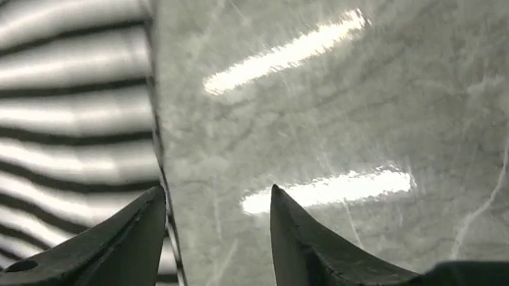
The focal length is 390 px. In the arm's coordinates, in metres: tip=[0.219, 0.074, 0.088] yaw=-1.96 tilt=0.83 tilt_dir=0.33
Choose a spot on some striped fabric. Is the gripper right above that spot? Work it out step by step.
Striped fabric: at (32, 13)
Where the gripper would land: (309, 147)
Gap right in the picture ~ -0.260 m
Gap up in the picture ~ 0.078 m
Picture right, in the arm's axes = (cos(yaw), sin(yaw)) = (cos(-1.96), sin(-1.96)) = (-0.379, -0.925)
Picture up, in the arm's axes = (-sin(yaw), cos(yaw)) = (0.925, -0.379)
Move = gap right * picture right + gap up * picture up = -0.260 * (-0.379, -0.925) + 0.078 * (0.925, -0.379) = (0.171, 0.211) m
Target = tip + move = (0.219, 0.074) + (0.171, 0.211) = (0.390, 0.285) m
Length of the move = sqrt(0.171**2 + 0.211**2) = 0.272 m
Lined up (within 0.02 m)? 0.272 >= 0.02, so no
